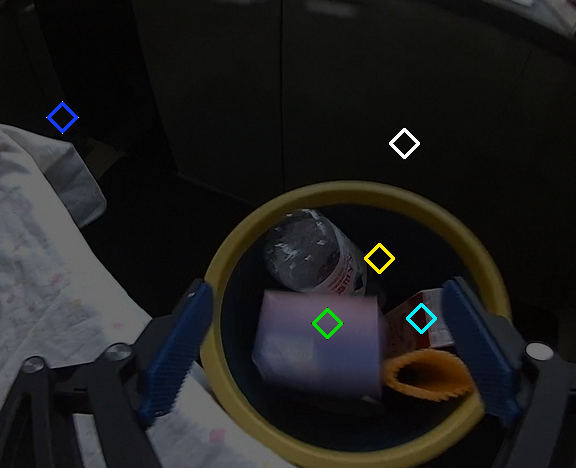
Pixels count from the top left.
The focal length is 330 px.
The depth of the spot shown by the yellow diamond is 12.6in.
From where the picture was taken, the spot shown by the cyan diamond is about 10.2in away.
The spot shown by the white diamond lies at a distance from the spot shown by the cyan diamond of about 16.3in.
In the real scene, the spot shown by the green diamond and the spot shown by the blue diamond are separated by 62.0in, point to point.
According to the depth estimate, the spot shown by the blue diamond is 47.2in from the camera.
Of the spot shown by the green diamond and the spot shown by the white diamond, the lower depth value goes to the spot shown by the green diamond.
